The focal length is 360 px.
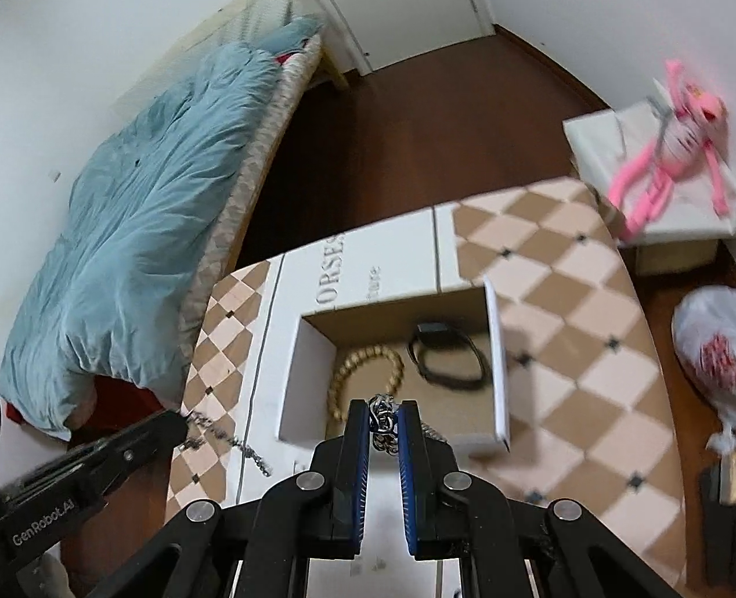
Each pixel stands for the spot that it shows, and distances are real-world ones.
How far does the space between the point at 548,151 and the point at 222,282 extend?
1063 millimetres

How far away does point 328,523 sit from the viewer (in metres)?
0.067

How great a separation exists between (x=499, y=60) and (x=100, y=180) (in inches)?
85.47

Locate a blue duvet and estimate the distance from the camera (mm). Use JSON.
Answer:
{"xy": [141, 227], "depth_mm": 543}

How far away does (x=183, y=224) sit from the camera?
0.589 m

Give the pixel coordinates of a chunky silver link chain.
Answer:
(382, 417)

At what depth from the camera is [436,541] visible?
0.060 metres

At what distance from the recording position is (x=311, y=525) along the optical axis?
0.066 metres

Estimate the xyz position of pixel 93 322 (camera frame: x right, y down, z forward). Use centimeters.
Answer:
(-43.8, 3.0, 44.5)

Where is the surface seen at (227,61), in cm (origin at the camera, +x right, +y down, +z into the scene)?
(-61.7, -103.6, 121.8)

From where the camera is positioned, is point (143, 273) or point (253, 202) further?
point (253, 202)

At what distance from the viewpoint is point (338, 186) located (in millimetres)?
1376

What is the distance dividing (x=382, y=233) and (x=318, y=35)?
175.4 cm

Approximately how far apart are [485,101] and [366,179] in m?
0.639

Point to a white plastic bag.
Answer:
(733, 360)

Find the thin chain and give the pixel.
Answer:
(228, 437)

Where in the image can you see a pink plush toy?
(669, 145)

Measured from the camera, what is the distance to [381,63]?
1.969 metres

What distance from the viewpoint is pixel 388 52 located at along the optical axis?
74.85 inches

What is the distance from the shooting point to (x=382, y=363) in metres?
0.342

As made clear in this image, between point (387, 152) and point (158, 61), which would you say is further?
point (158, 61)

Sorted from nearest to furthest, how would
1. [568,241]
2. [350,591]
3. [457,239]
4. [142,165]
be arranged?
[350,591] < [568,241] < [457,239] < [142,165]
